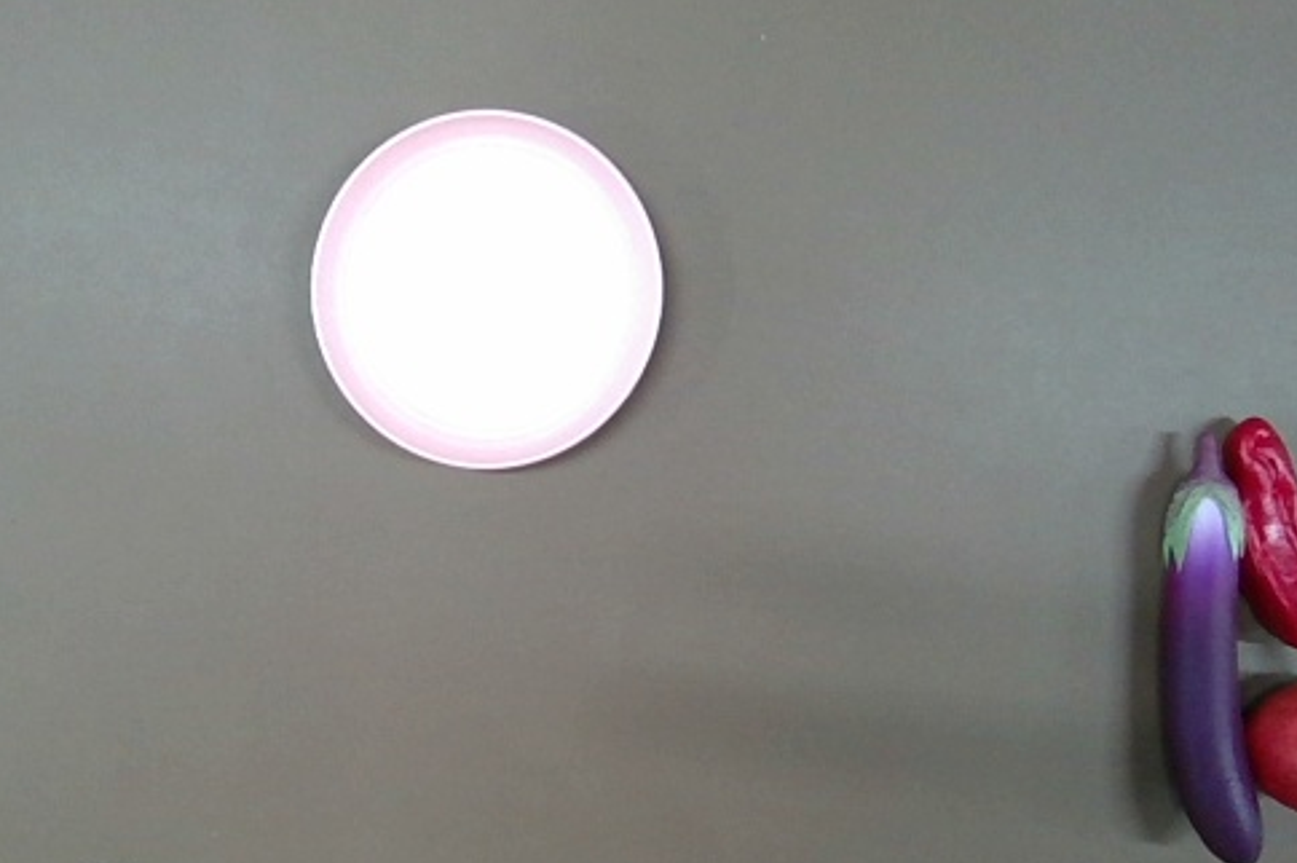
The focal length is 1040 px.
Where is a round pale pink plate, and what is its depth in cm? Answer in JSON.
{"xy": [483, 290], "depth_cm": 60.5}
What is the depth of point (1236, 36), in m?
0.571
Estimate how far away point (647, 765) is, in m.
0.645
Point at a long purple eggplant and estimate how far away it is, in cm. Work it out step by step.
Position in the image: (1207, 679)
Endpoints: (1194, 474), (1216, 856)
Size in the image = √((1216 - 1194)² + (856 - 474)²) = 383 px
True size ≈ 22.6 cm
Distance = focal length × true size / size in the image = 1040 × 22.6 / 383 = 61.4 cm
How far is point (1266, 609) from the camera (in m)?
0.595
